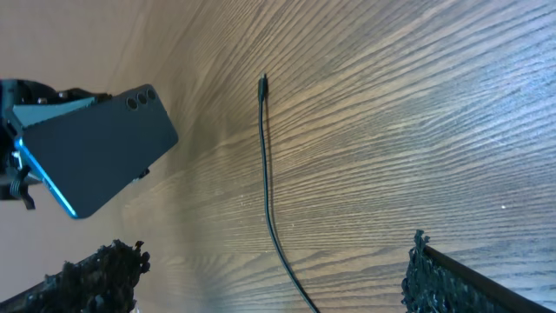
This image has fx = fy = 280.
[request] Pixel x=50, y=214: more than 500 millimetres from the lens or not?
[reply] Yes.
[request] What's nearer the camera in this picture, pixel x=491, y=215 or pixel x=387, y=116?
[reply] That's pixel x=491, y=215.
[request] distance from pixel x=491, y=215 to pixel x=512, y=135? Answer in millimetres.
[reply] roughly 53 millimetres
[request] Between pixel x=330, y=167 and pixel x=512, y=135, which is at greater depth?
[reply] That's pixel x=330, y=167.
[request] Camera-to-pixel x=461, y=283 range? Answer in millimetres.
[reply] 70 millimetres or so.
